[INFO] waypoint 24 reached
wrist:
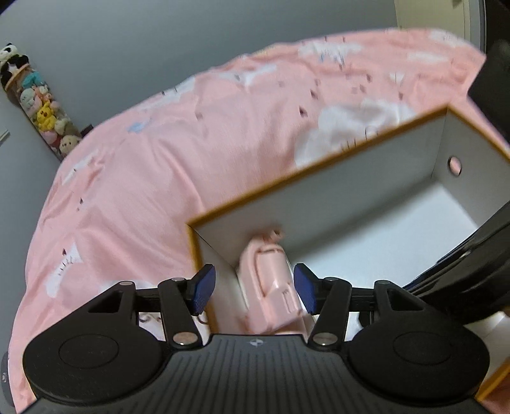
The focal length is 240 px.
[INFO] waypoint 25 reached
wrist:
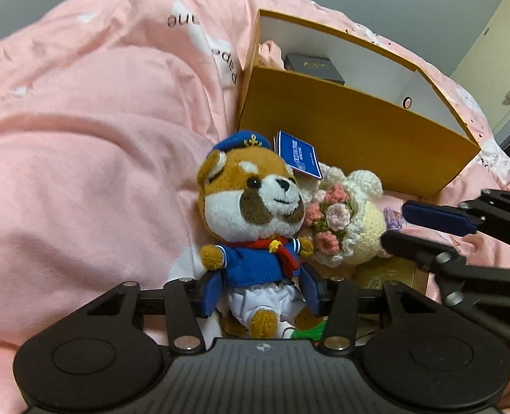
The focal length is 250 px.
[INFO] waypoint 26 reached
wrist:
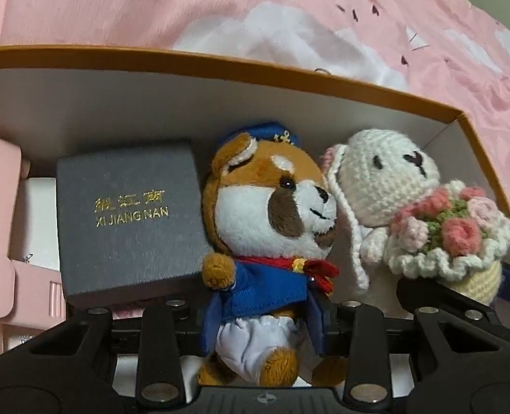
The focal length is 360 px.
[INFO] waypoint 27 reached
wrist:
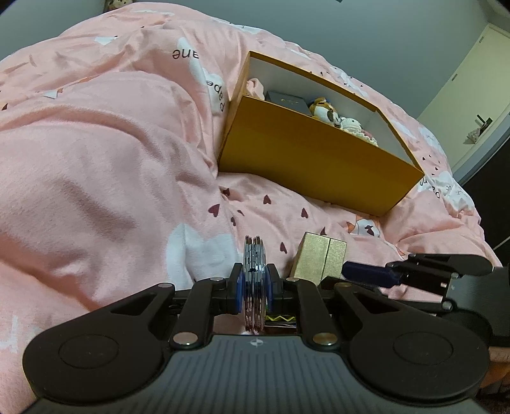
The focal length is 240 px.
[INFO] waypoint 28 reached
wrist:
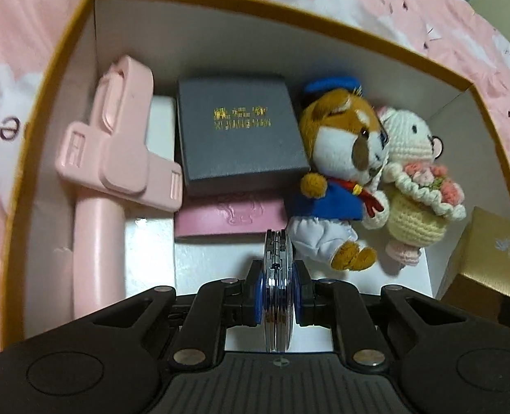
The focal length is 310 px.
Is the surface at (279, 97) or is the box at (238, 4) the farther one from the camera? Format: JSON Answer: {"value": "surface at (279, 97)"}
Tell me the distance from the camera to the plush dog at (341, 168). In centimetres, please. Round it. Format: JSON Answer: {"value_cm": 18}
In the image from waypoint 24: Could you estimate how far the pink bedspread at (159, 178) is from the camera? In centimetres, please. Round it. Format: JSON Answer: {"value_cm": 29}
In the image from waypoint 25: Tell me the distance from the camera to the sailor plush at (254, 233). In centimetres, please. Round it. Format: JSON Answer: {"value_cm": 14}
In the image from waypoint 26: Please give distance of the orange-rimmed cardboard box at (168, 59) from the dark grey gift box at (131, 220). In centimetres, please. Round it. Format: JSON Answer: {"value_cm": 7}
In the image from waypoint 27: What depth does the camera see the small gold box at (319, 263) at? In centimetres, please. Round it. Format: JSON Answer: {"value_cm": 21}
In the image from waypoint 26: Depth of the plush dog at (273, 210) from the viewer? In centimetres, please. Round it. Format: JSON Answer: {"value_cm": 14}
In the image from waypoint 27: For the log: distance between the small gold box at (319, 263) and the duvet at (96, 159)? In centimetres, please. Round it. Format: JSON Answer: {"value_cm": 20}
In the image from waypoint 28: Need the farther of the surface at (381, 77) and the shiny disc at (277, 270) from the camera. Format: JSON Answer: {"value": "surface at (381, 77)"}
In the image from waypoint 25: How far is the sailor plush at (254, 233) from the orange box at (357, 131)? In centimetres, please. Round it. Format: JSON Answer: {"value_cm": 16}
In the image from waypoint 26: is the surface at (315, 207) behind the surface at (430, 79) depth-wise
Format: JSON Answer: {"value": false}
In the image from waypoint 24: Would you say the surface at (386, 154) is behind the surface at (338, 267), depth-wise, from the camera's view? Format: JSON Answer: {"value": false}
